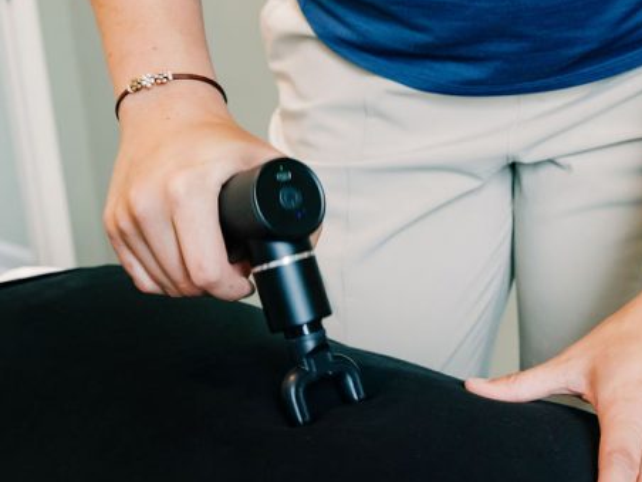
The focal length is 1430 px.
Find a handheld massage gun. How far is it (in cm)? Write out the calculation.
Location: (287, 272)
Endpoints: (259, 167), (310, 420)
Size in the image = √((310 − 259)² + (420 − 167)²) = 258 px
Physical size ≈ 14.7 cm
Distance = focal length × physical size / size in the image = 1430 × 14.7 / 258 = 81.5 cm
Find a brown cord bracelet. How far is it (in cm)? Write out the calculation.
Location: (162, 81)
Endpoints: (121, 93), (216, 81)
Size in the image = √((216 − 121)² + (93 − 81)²) = 96 px
Physical size ≈ 6.1 cm
Distance = focal length × physical size / size in the image = 1430 × 6.1 / 96 = 90.9 cm
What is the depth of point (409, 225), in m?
1.031
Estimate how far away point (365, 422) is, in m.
0.822
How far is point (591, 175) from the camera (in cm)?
99.7
